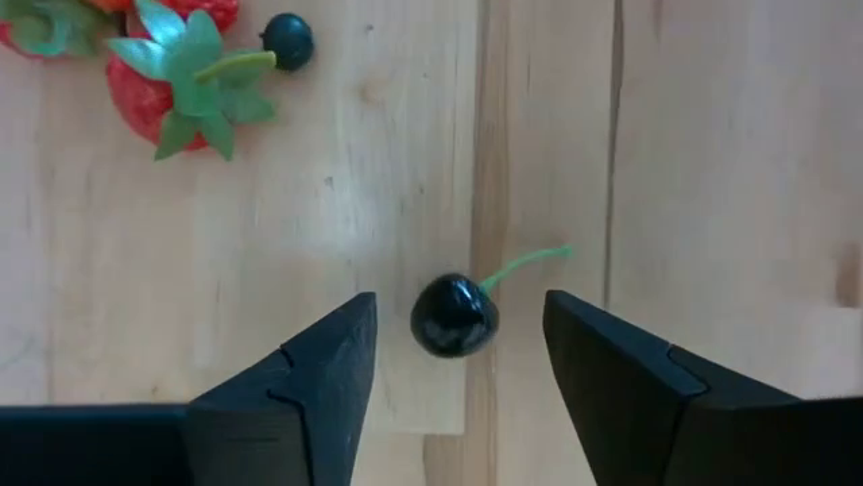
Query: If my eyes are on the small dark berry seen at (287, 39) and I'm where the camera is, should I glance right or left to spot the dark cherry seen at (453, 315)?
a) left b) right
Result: b
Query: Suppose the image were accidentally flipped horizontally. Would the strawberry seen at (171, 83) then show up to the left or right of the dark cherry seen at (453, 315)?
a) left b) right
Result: b
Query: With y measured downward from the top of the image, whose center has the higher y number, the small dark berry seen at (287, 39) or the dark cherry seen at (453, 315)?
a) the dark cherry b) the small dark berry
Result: a
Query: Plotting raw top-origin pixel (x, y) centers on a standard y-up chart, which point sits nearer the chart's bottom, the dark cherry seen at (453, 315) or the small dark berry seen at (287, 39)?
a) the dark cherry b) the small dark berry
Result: b
